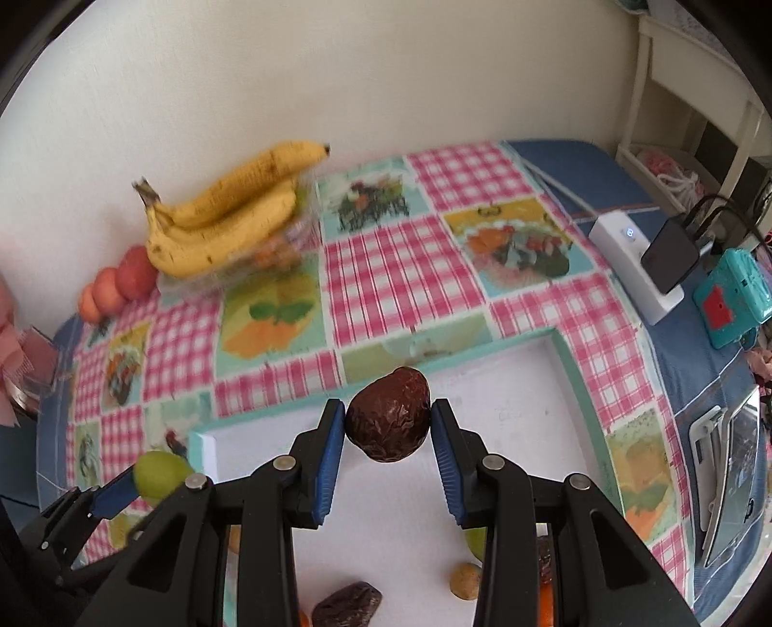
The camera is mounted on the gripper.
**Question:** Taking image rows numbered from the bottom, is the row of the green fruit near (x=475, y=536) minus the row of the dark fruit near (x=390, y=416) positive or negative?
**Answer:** Negative

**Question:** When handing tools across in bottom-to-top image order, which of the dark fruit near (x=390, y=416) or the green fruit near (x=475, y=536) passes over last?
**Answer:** The dark fruit

